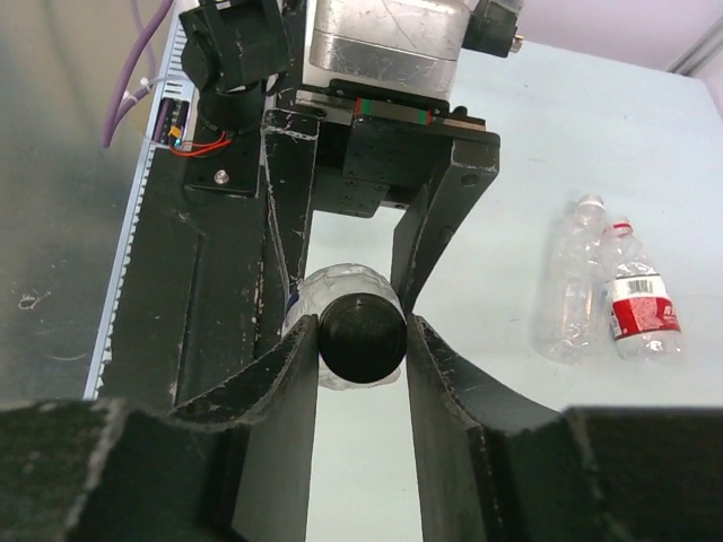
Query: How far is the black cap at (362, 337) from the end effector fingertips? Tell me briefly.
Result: The black cap at (362, 337) is 1.1 cm away.
